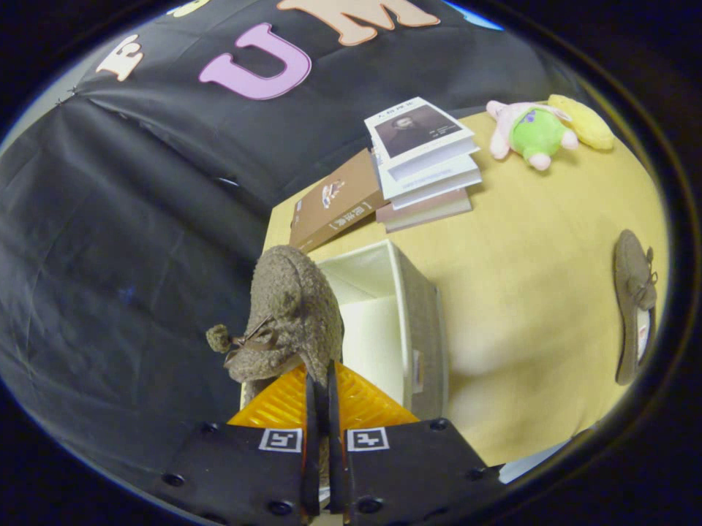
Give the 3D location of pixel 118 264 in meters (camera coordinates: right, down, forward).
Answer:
(-0.669, -0.007, 0.452)

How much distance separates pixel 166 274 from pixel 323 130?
756mm

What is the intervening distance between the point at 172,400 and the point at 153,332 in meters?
0.247

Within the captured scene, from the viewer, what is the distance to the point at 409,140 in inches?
14.93

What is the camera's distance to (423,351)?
20.2cm

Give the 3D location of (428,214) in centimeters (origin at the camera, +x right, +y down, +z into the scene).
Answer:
(13.8, -9.8, 40.0)

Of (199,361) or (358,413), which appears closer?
(358,413)

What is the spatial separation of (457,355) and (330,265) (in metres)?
0.227

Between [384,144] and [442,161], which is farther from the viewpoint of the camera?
[384,144]

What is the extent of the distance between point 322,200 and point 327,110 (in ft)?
1.379

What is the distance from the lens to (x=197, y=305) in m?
0.644

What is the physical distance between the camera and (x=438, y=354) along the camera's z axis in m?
0.267

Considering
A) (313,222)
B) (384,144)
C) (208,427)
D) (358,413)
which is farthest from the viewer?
(313,222)

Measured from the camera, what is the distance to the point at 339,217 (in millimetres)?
471

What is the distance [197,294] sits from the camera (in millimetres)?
657

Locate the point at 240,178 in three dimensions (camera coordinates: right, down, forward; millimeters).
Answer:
(-434, -397, 837)

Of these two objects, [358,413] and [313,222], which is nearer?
[358,413]

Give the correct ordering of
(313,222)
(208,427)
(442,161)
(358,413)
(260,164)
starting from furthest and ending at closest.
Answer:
(260,164)
(313,222)
(442,161)
(358,413)
(208,427)

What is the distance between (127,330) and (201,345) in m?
0.251

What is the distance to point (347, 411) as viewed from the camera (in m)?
0.085

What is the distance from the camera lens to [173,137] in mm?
600

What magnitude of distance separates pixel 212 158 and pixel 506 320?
1.027m

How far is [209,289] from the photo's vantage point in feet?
2.284
